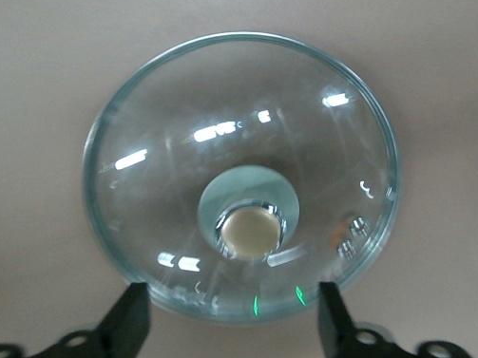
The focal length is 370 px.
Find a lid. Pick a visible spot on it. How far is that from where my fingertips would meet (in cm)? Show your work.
Where the fingertips would meet: at (233, 297), depth ≈ 16.4 cm
Lid: at (188, 172), depth ≈ 27.8 cm
Forward = object depth - fingertip depth = 27.8 - 16.4 = 11.4 cm
Right of the fingertips ≈ -4.1 cm
Down from the fingertips ≈ -5.1 cm
Distance = sqrt(forward^2 + right^2 + down^2) = sqrt(11.4^2 + (-4.1)^2 + (-5.1)^2) = 13.1 cm
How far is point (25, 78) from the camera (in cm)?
25.0
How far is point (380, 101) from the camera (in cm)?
26.9
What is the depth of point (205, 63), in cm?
25.3
